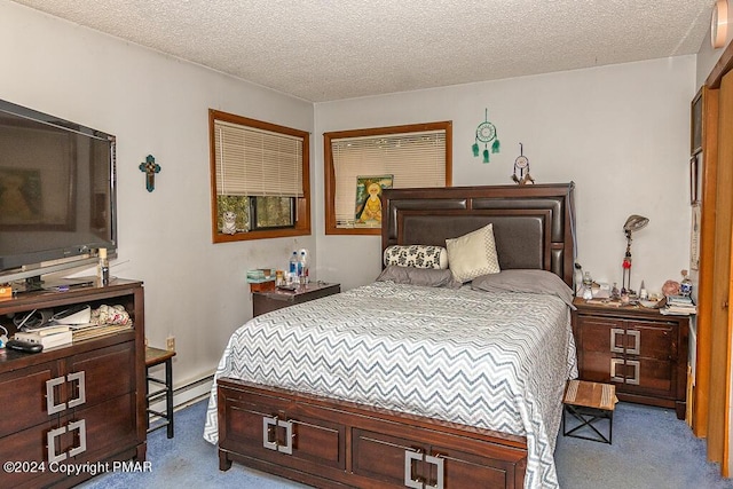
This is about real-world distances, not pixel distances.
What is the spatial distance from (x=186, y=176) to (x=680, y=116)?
12.8ft

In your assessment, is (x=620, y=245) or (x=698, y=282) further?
(x=620, y=245)

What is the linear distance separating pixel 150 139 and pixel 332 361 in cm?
222

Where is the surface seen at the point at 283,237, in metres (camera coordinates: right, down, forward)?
(-0.83, -0.07, 5.07)

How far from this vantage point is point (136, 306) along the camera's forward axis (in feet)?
9.52

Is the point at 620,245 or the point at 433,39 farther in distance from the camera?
the point at 620,245

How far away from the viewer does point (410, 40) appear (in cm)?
349

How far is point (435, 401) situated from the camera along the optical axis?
7.63 feet

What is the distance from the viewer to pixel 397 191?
4859 mm

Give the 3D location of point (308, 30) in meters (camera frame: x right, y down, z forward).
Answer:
(-0.37, -1.39, 3.27)

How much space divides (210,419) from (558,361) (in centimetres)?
211

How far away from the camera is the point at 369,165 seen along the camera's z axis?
5.29m

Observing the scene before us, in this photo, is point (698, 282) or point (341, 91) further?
point (341, 91)

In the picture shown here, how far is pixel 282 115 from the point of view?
502 centimetres

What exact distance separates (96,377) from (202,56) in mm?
2421

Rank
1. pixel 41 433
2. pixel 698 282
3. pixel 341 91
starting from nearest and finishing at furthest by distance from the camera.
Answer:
pixel 41 433 < pixel 698 282 < pixel 341 91

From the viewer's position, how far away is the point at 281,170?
16.5 ft

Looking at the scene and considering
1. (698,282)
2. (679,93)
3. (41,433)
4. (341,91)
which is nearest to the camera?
(41,433)

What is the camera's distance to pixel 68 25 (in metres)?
3.09

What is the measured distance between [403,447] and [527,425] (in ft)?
1.92

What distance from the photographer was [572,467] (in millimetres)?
2871

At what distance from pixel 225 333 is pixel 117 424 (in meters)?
1.59

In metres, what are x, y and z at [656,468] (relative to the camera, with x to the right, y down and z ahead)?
(1.64, 1.27, 2.85)
